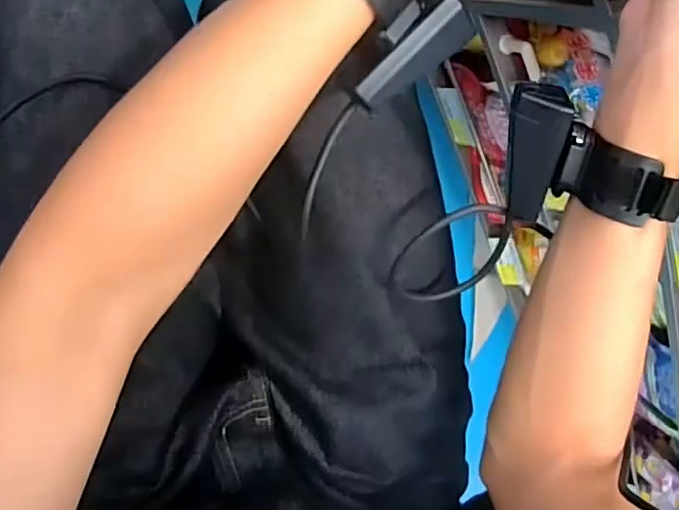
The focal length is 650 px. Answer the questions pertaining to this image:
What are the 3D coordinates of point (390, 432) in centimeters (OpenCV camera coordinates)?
(3.1, 11.1, 39.6)

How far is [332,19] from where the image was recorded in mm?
246

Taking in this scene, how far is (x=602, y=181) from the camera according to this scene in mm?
304

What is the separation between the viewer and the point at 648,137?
0.946 ft

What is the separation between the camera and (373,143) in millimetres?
372

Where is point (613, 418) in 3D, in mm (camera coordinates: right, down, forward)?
(149, 91, 328)

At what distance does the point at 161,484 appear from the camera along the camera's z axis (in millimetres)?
370

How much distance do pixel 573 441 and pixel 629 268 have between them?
9.8 cm

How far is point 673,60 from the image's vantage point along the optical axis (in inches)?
10.66

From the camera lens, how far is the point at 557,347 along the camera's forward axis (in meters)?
0.325

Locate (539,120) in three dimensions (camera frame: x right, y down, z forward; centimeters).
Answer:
(10.1, -6.8, 31.4)

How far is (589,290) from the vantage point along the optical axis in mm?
314

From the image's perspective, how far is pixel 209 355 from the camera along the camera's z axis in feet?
1.357
